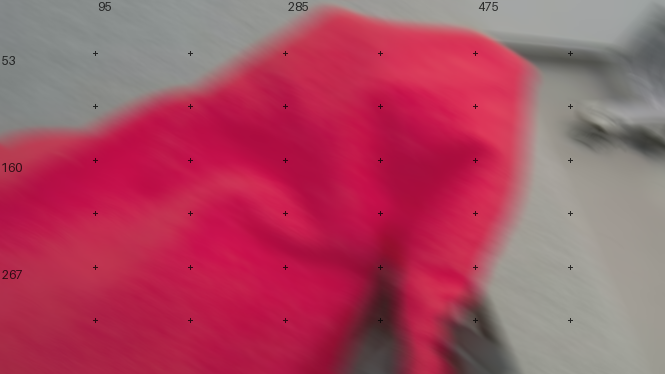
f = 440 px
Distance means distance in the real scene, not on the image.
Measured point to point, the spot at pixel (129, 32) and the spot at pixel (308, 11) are 3 inches apart.
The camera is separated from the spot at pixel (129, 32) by 8 inches.
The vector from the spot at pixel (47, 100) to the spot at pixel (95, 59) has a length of 1 inch.
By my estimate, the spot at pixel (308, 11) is 10 inches from the camera.
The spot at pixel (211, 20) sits 9 inches from the camera.
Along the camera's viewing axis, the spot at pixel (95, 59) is 8 inches out.
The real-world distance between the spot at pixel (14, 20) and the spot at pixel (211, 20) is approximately 3 inches.
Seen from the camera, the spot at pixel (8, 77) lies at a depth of 7 inches.
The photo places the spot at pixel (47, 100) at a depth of 7 inches.
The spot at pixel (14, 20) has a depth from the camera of 8 inches.
